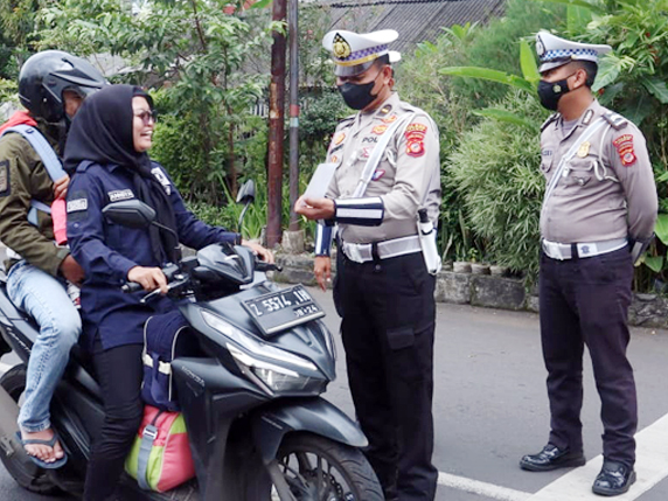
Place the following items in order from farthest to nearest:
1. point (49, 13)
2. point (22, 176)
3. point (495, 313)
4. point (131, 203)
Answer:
point (49, 13), point (495, 313), point (22, 176), point (131, 203)

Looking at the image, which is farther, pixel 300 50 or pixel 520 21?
pixel 300 50

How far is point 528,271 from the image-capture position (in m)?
8.13

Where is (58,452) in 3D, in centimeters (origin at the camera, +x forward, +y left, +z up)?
(414, 114, -84)

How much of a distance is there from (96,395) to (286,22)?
6.41m

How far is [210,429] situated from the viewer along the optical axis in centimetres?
366

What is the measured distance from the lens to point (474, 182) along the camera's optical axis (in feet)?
27.1

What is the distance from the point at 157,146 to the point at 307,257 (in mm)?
2599

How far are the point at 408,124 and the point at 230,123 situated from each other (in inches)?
264

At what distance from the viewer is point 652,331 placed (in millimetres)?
7625

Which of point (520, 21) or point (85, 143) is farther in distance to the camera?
point (520, 21)

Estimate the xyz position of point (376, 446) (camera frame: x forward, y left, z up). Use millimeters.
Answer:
(4582, -195, -896)

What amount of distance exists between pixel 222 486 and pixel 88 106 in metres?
1.55

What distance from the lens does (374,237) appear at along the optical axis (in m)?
4.21

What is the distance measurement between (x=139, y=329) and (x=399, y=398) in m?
1.14

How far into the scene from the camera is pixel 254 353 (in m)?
3.52

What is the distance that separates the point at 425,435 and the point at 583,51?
1.89 meters

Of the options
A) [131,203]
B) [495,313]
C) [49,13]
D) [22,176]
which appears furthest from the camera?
[49,13]

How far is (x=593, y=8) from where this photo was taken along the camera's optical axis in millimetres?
7935

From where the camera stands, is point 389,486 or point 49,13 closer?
point 389,486

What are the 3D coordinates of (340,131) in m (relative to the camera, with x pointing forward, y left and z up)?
(4.52, -0.03, 0.54)

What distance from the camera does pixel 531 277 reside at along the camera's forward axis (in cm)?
814

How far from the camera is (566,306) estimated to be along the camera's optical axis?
485cm
